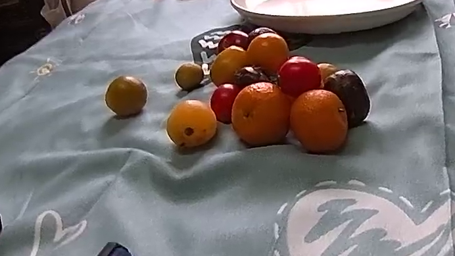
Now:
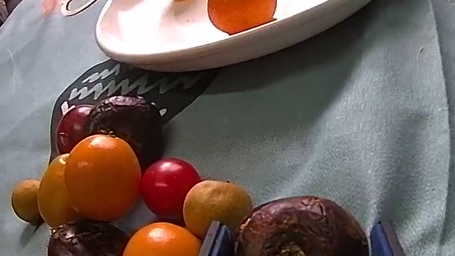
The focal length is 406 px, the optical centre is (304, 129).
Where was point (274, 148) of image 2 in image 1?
[351, 66]
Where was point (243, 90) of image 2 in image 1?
[330, 47]
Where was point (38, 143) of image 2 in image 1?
[182, 56]
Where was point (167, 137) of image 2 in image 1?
hidden
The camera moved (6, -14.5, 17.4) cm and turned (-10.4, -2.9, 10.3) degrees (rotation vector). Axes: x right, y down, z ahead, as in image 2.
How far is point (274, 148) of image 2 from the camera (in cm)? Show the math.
Same point in image 1: (351, 66)
Lens distortion: small
With the camera's turn undone = (351, 66) rotated by (10.4, 2.9, -10.3) degrees = (355, -23)
Shift in y = -23 - 148 = -171 px
Pixels from centre = -23 - 129 = -152 px
Depth = (focal length * move down - pixels from centre * move ahead) / shift = (406 * (-14.5) - (-152) * 17.4) / (-171) = (-5887 - (-2644.8)) / (-171) = -3242.2 / (-171) = 19.0 cm
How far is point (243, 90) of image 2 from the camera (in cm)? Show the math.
Same point in image 1: (330, 47)
Lens distortion: small
With the camera's turn undone = (330, 47) rotated by (10.4, 2.9, -10.3) degrees = (330, -39)
Shift in y = -39 - 90 = -129 px
Pixels from centre = -39 - 129 = -168 px
Depth = (focal length * move down - pixels from centre * move ahead) / shift = (406 * (-14.5) - (-168) * 17.4) / (-129) = (-5887 - (-2923.2)) / (-129) = -2963.8 / (-129) = 23.0 cm
